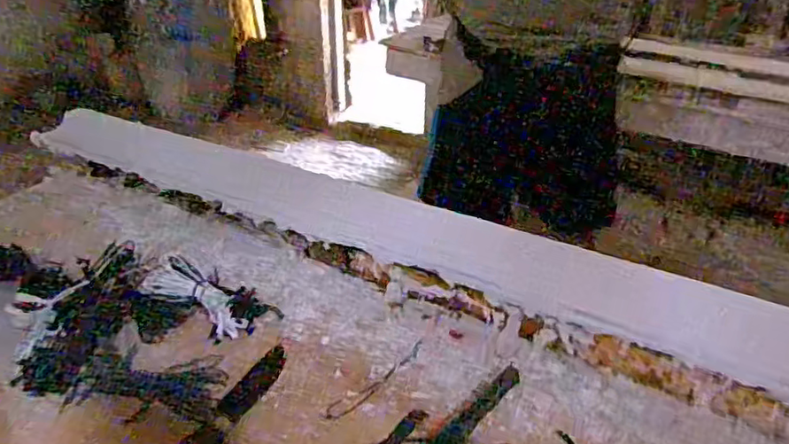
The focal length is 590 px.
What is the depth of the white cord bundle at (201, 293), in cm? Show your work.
Endpoints: (150, 268), (251, 333)
Actual size ~ 13.4 cm
Size in the image = sqrt((251 - 150)**2 + (333 - 268)**2) = 120 px
Depth = focal length * actual size / size in the image = 590 * 13.4 / 120 = 65.9 cm
